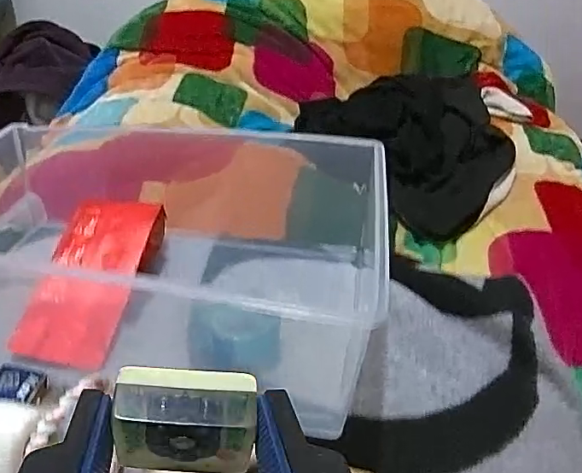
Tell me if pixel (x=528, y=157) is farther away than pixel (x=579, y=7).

nope

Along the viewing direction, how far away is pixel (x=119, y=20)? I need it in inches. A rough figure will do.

67

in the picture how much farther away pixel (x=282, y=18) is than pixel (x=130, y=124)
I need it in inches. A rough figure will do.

7

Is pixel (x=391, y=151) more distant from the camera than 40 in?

nope

